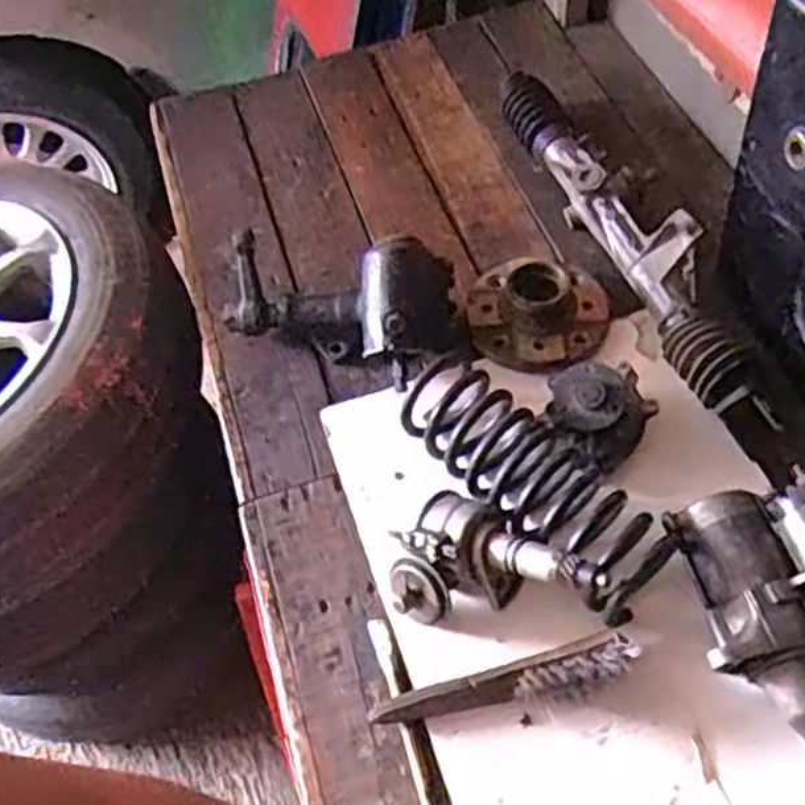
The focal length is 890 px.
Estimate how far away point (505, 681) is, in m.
0.67
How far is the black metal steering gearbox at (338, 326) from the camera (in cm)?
89.4
